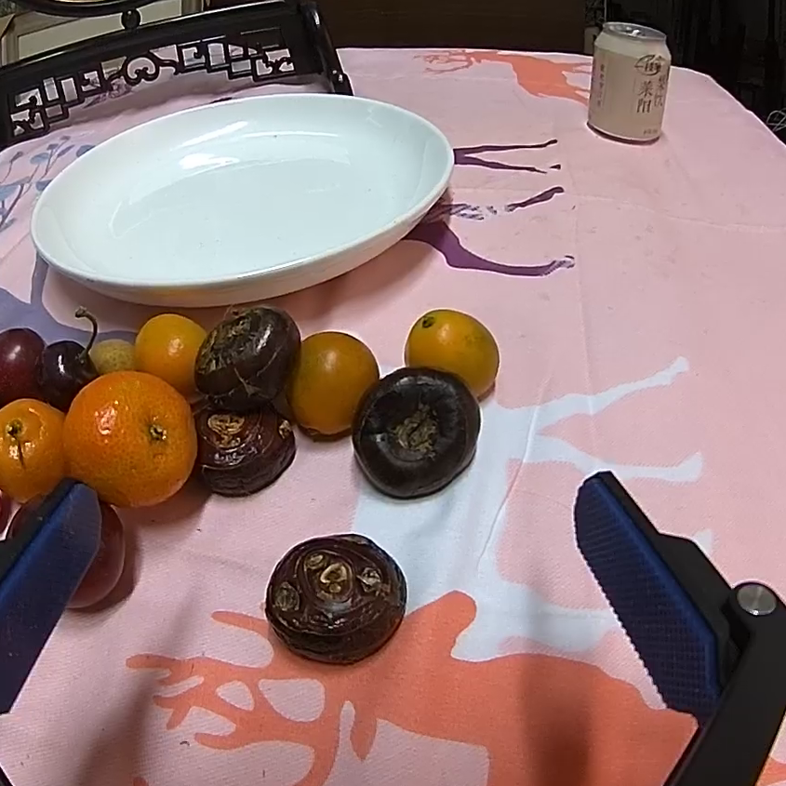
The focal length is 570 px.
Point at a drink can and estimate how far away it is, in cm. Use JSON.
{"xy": [629, 68], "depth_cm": 36.6}
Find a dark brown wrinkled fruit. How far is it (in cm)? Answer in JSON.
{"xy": [335, 597], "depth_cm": 14.5}
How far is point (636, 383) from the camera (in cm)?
21.5
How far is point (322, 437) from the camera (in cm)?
21.5
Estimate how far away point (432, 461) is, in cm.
18.4
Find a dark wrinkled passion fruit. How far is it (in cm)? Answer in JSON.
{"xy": [418, 425], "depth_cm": 18.8}
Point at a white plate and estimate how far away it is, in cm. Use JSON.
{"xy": [252, 198], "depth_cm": 35.7}
